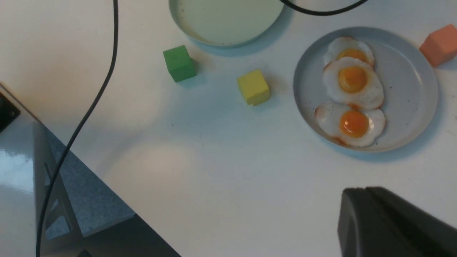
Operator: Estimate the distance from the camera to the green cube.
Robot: 0.484 m, roughly.
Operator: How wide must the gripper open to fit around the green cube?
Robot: I'd say 0.039 m.
